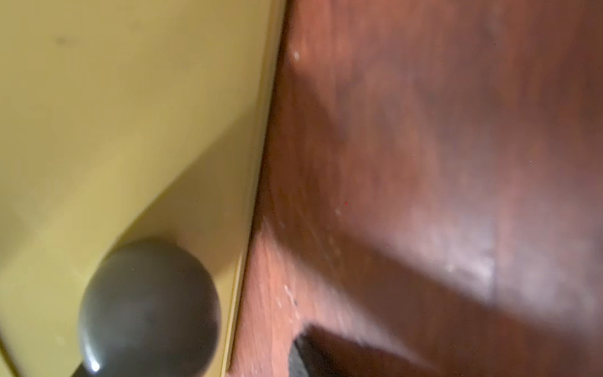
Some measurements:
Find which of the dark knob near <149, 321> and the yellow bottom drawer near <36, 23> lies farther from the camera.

When the dark knob near <149, 321> and the yellow bottom drawer near <36, 23> are compared by camera distance, the farther is the dark knob.

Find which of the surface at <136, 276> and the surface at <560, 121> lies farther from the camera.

When the surface at <136, 276> and the surface at <560, 121> are compared by camera distance, the farther is the surface at <136, 276>.

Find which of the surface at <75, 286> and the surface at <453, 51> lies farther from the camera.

When the surface at <75, 286> and the surface at <453, 51> are compared by camera distance, the farther is the surface at <75, 286>.

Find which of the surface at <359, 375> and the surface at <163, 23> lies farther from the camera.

When the surface at <359, 375> and the surface at <163, 23> are compared by camera distance, the farther is the surface at <359, 375>.

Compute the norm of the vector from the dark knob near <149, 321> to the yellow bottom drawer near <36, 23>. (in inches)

The real-world distance between the dark knob near <149, 321> and the yellow bottom drawer near <36, 23> is approximately 1.9 in.

